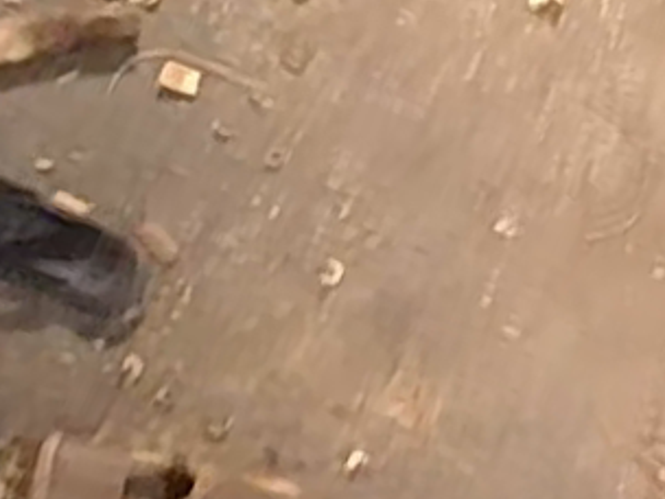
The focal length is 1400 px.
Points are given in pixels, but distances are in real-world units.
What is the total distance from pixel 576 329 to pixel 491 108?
322mm

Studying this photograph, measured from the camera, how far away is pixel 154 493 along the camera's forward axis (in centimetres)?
144.0

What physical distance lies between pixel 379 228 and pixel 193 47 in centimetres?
35.1

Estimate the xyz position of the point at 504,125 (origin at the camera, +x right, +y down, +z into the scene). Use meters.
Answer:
(0.215, -0.155, 1.753)

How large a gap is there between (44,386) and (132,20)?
510 mm

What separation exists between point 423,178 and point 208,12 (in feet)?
1.200

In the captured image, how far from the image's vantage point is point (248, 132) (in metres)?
1.726

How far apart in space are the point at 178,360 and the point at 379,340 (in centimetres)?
22.7

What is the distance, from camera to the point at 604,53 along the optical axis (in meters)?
1.811

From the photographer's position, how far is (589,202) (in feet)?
5.557

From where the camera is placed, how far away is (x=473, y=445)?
1.516 m

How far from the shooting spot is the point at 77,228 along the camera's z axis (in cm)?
163.6

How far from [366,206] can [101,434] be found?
16.50 inches

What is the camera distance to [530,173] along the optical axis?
67.43 inches

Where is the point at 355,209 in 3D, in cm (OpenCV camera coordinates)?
(2.8, -4.9, 168.8)

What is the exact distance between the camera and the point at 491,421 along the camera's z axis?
1531 millimetres

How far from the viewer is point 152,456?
1.446 meters

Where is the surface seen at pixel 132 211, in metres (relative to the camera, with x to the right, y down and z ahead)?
(-0.236, -0.045, 1.651)
